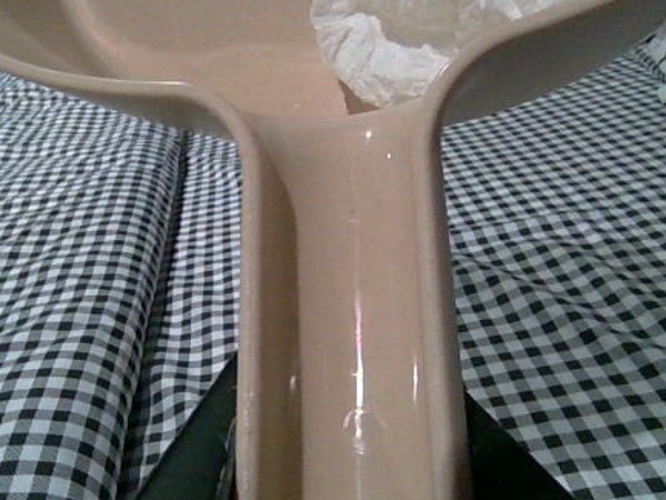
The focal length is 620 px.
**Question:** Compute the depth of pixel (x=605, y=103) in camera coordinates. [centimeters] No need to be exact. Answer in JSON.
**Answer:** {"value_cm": 89}

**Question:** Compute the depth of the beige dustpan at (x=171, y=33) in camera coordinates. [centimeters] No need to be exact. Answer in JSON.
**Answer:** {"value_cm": 18}

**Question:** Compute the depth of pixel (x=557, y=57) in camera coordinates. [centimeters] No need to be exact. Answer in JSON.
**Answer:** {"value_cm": 10}

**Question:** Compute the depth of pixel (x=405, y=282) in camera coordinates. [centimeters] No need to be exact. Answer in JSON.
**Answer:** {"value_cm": 9}

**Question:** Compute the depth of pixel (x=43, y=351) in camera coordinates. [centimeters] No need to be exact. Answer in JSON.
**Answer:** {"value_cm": 45}

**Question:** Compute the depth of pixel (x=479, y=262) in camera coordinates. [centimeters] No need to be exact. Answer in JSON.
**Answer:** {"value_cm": 58}

